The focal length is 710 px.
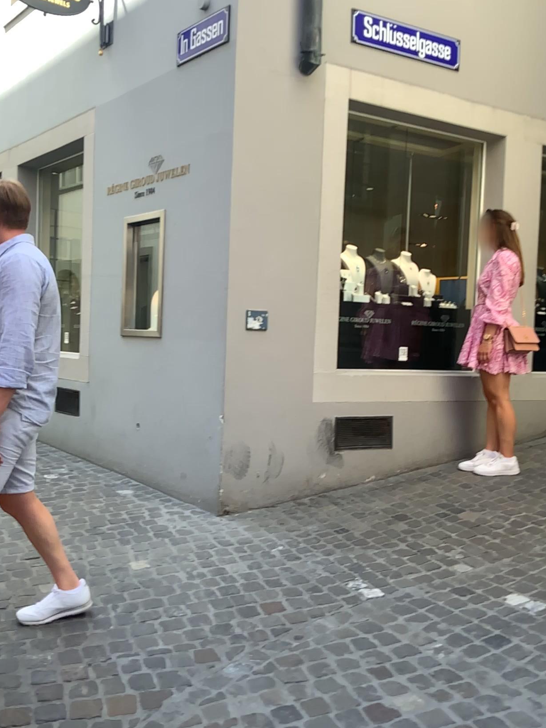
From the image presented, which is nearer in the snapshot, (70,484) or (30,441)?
(30,441)

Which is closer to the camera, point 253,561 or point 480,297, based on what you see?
point 253,561

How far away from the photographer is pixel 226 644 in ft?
8.74

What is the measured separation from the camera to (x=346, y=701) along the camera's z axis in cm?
228

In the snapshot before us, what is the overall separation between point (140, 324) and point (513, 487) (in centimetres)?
270

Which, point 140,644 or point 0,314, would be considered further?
point 140,644

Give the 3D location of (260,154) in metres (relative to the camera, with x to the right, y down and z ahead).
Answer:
(-0.08, -1.23, 4.14)

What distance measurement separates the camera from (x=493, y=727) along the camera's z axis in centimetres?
212

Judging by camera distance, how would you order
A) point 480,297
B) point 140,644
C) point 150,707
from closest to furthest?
1. point 150,707
2. point 140,644
3. point 480,297

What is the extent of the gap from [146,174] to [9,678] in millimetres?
3398

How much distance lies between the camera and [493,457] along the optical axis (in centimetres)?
472

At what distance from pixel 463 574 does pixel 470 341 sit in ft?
5.98

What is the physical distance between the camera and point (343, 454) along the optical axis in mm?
4569

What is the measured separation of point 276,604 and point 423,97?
341 cm

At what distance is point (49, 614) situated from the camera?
278cm

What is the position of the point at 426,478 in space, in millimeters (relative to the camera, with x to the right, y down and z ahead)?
(1021, 756, 4723)

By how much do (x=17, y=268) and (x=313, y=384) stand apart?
234 centimetres

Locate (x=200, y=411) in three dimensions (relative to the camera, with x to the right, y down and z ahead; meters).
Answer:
(-0.44, 0.29, 4.30)

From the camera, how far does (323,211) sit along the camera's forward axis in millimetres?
4374

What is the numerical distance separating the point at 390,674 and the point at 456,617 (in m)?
0.53

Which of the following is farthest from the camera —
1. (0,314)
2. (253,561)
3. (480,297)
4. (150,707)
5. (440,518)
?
(480,297)

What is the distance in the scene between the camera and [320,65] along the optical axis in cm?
431

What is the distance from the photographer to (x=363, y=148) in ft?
16.2
